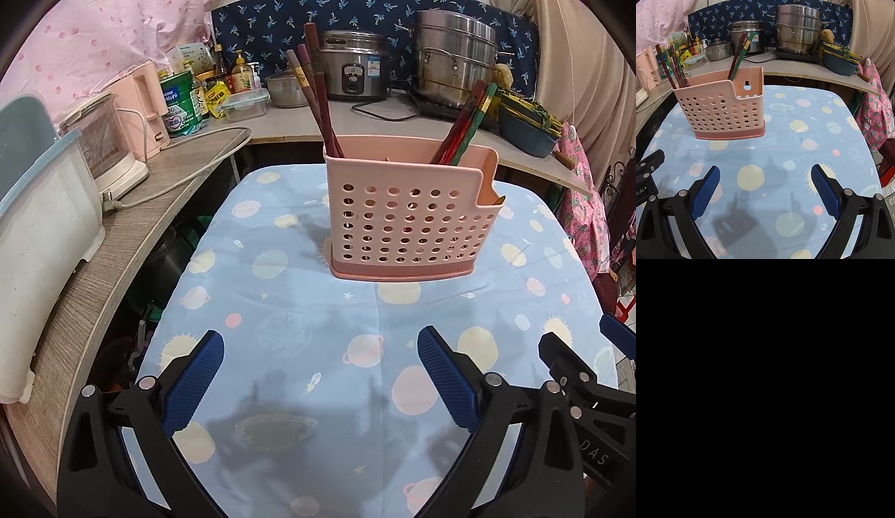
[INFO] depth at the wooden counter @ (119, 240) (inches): 10.6
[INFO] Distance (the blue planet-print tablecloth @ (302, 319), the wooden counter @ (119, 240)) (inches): 11.4
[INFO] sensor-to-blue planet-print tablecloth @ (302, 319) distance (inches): 9.9
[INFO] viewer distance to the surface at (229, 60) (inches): 31.4
